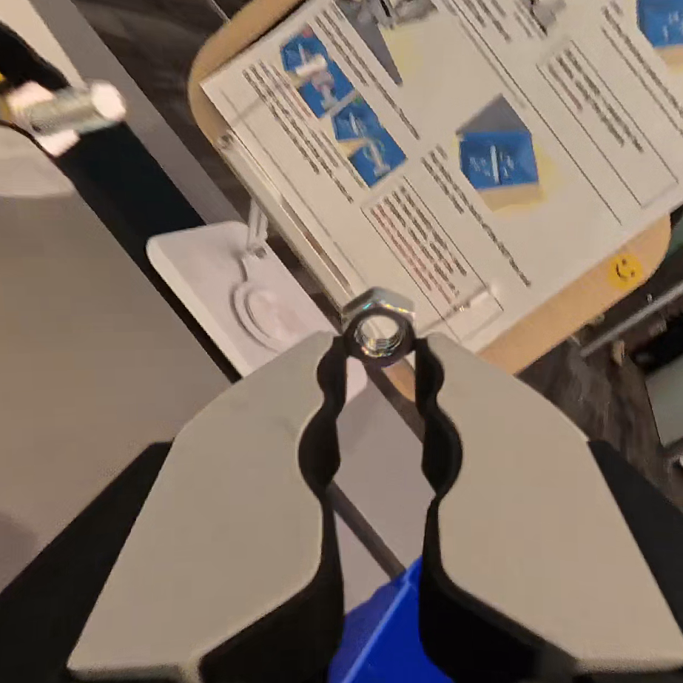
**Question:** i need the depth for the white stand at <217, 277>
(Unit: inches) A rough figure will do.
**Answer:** 23

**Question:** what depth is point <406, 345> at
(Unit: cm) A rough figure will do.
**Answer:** 14

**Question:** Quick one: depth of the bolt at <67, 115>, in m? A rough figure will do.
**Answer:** 0.16

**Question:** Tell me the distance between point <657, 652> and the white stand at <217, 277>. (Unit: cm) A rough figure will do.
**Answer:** 55

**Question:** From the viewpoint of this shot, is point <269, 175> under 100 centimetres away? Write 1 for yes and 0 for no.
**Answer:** 1

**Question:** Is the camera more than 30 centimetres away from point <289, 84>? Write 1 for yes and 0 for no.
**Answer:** 1

